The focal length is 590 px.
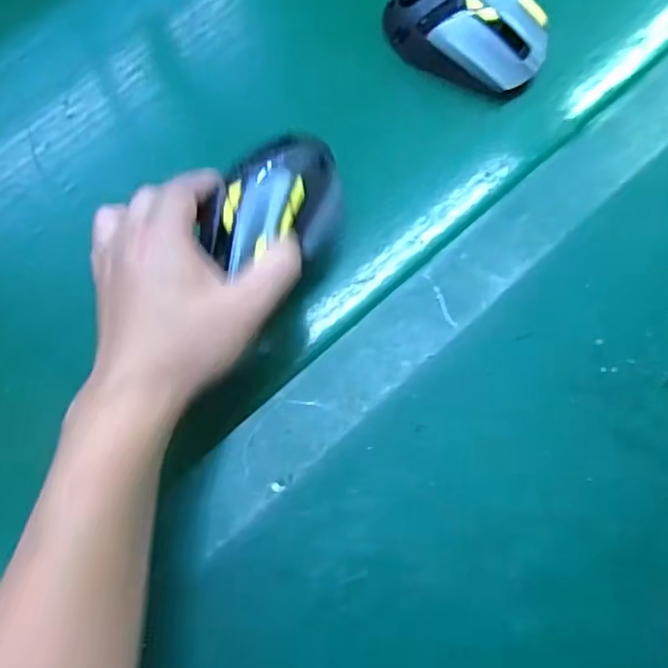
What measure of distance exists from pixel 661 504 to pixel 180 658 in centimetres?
29.1

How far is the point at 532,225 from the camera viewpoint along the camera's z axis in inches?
15.61

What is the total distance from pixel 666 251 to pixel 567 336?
0.090m

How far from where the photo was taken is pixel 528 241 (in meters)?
0.392

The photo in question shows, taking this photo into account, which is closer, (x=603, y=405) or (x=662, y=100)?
(x=603, y=405)

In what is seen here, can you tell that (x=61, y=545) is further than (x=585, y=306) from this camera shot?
No

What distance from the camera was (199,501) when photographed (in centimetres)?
35.0

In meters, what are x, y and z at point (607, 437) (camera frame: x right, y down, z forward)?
(0.165, 0.064, 0.350)

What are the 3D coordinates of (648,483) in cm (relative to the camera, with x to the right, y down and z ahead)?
(18.8, 9.0, 34.6)

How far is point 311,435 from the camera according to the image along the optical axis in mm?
359

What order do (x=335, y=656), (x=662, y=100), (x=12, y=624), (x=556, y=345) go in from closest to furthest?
1. (x=12, y=624)
2. (x=335, y=656)
3. (x=556, y=345)
4. (x=662, y=100)

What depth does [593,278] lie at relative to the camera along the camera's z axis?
38.2 cm

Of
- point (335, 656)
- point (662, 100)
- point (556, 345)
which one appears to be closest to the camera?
point (335, 656)

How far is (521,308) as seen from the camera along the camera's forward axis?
1.238ft

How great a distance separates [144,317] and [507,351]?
0.705 feet

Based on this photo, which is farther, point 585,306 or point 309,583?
point 585,306

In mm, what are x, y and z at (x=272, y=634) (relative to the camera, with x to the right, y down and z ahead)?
(-35, 172, 329)

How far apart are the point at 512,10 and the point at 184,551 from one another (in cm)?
41.4

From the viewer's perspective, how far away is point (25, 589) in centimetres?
25.6

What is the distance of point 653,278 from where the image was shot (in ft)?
1.249

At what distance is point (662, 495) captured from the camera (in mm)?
345

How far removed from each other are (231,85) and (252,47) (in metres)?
0.049

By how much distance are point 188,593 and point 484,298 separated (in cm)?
25.1
